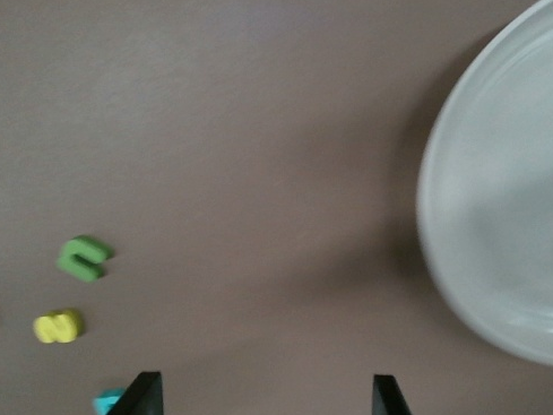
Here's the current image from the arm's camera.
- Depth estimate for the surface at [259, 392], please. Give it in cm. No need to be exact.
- Looks like 28 centimetres.
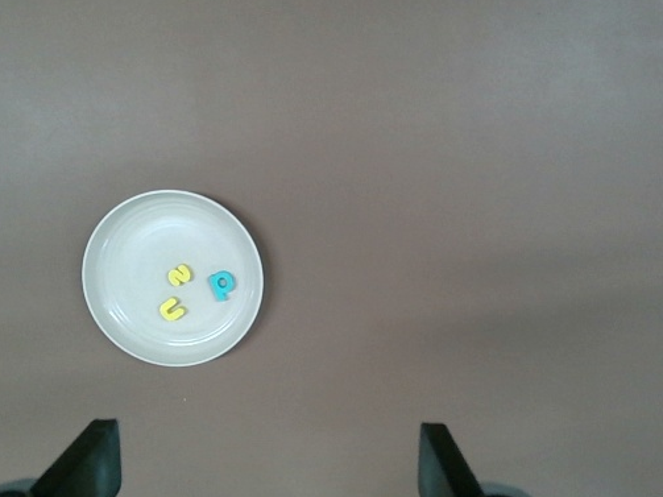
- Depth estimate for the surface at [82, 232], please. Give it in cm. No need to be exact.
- Looks like 56 centimetres.
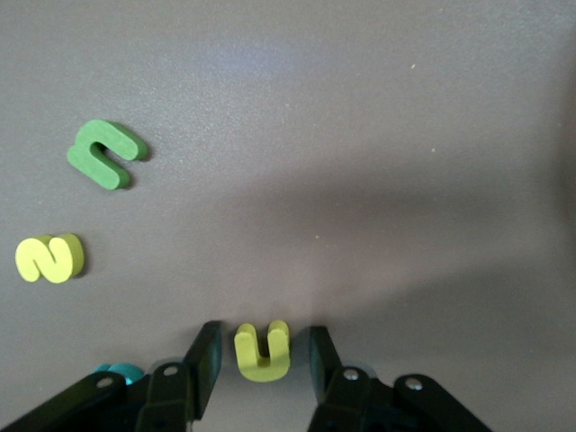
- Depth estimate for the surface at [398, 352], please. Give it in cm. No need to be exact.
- Looks like 15 centimetres.
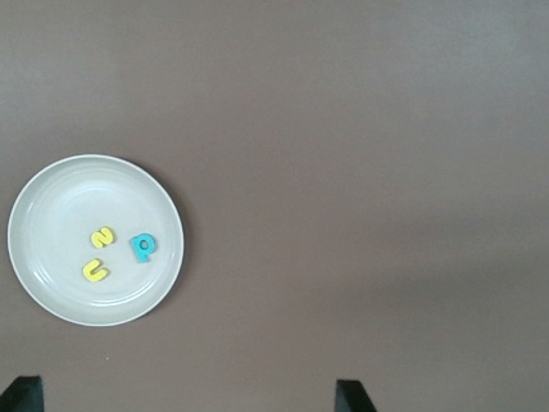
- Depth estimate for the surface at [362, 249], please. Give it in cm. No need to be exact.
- Looks like 60 centimetres.
